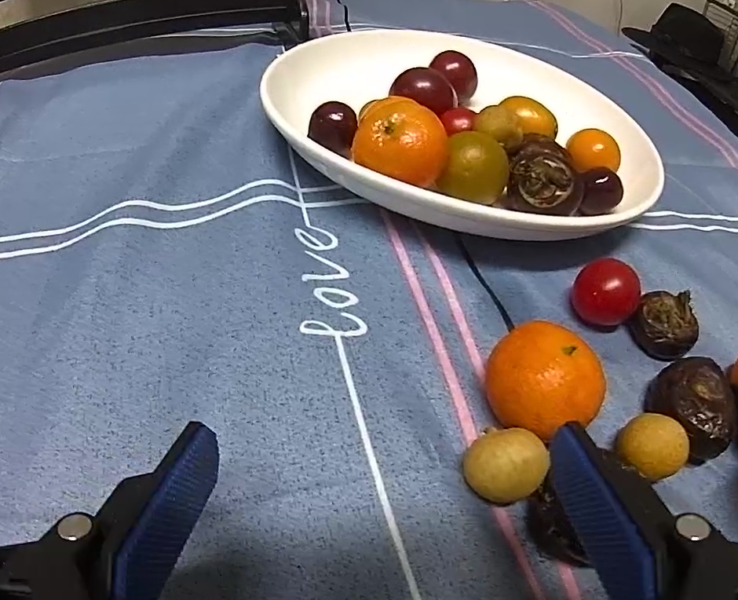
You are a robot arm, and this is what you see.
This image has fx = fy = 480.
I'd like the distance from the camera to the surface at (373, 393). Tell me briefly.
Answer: I'd say 168 mm.
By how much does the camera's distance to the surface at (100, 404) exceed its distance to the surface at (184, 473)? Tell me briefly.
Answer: 58 mm behind.
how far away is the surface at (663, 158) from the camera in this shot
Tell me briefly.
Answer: It's roughly 329 mm from the lens.
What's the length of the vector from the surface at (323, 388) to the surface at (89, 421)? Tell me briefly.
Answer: approx 87 mm
